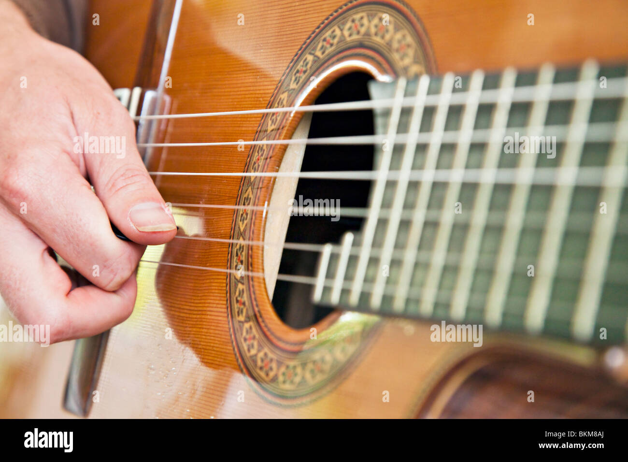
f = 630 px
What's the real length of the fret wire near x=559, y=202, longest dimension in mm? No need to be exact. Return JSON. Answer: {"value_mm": 59}
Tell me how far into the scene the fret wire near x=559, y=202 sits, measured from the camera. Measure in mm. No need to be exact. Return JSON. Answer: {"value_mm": 134}
